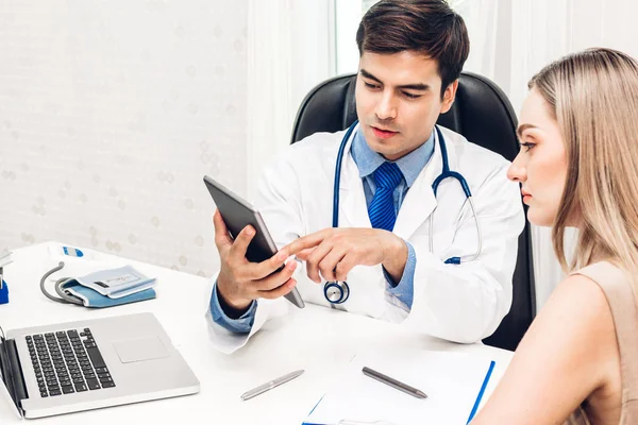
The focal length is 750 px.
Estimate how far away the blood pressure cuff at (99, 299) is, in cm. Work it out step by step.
Edge pixels: (62, 287), (156, 297)
Real size parallel to the image plane ~ 19.3 cm
Size in the image = sqrt((156 - 62)**2 + (297 - 287)**2) = 95 px
Depth = focal length * real size / size in the image = 750 * 19.3 / 95 = 152.4 cm
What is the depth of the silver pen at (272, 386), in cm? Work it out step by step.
Edge pixels: (240, 398), (304, 370)
Real size parallel to the image plane ~ 10.7 cm
Size in the image = sqrt((304 - 240)**2 + (398 - 370)**2) = 70 px
Depth = focal length * real size / size in the image = 750 * 10.7 / 70 = 114.6 cm
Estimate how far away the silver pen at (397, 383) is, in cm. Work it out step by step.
Edge pixels: (361, 369), (426, 398)
Real size parallel to the image plane ~ 10.9 cm
Size in the image = sqrt((426 - 361)**2 + (398 - 369)**2) = 71 px
Depth = focal length * real size / size in the image = 750 * 10.9 / 71 = 115.1 cm
